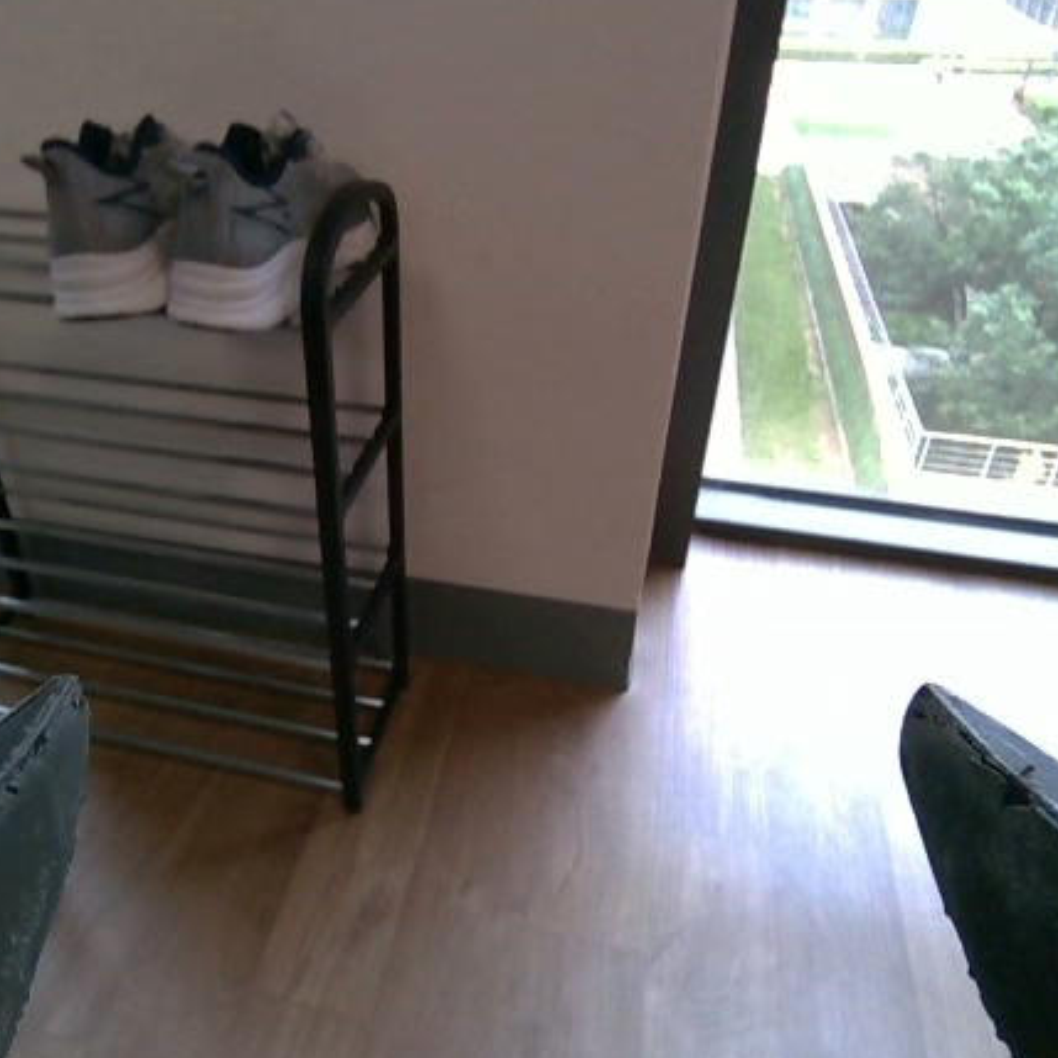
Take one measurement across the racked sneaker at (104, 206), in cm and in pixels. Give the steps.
Actual size ~ 13.8 cm
Endpoints: (101, 126), (109, 313)
Size in the image = sqrt((109 - 101)**2 + (313 - 126)**2) = 187 px
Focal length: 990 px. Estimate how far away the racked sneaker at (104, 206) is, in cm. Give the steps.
Distance = focal length * actual size / size in the image = 990 * 13.8 / 187 = 73.1 cm
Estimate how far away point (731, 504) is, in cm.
128.2
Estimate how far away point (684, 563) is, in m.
1.258
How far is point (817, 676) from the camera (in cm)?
108.8
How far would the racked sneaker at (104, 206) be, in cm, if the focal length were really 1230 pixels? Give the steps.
Distance = focal length * actual size / size in the image = 1230 * 13.8 / 187 = 90.8 cm
